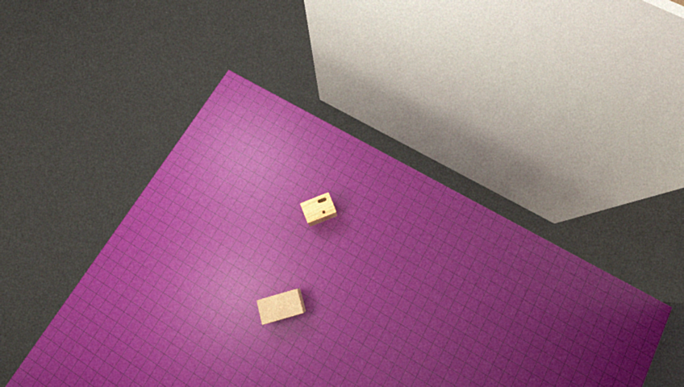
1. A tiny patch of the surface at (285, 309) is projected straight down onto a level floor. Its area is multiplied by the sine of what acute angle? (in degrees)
90 degrees
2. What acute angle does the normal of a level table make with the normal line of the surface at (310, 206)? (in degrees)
0 degrees
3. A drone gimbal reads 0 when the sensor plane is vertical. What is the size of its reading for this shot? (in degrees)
77 degrees
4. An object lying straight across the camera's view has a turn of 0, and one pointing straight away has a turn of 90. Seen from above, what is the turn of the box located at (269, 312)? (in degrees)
16 degrees
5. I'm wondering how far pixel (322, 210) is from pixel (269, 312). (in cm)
22 centimeters
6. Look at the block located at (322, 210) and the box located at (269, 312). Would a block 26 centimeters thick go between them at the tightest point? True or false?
False
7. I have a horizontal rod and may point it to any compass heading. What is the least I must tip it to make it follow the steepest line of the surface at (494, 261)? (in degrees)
0 degrees
